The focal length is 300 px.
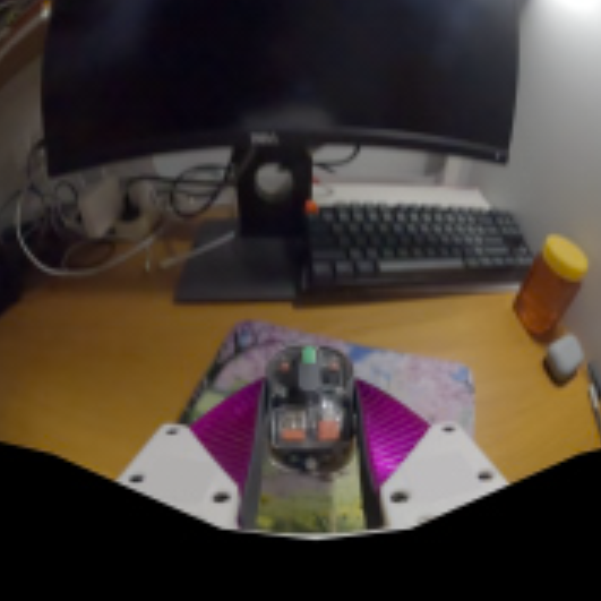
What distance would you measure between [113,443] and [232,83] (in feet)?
1.151

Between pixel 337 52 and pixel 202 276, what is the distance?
0.302m

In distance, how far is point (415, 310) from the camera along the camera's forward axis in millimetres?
345

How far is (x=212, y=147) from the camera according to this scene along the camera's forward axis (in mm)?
244

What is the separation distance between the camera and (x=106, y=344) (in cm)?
29.7

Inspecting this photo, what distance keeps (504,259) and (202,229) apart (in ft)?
1.503

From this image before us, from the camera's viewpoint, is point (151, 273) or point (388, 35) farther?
point (151, 273)

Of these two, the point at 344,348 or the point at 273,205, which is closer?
the point at 344,348

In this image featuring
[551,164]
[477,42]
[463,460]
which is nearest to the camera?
[463,460]

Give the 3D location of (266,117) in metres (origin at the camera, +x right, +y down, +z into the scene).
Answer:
(-0.033, -0.164, 0.230)

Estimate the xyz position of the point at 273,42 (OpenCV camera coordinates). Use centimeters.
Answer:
(-2.8, -22.0, 18.3)

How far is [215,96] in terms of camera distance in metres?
0.213

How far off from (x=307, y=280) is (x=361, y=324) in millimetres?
81

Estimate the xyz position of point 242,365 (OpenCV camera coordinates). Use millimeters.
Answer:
(-58, 65, 290)

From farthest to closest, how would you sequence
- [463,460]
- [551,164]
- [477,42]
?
[551,164] → [477,42] → [463,460]

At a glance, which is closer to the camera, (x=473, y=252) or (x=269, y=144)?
(x=269, y=144)

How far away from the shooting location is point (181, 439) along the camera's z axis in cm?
9.7

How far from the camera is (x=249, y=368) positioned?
28.7cm

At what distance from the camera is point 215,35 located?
0.172 metres

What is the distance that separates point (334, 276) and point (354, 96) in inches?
7.38

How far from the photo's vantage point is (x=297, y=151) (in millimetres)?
340

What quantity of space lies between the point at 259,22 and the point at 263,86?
0.067 m

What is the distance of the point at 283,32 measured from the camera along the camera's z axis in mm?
176
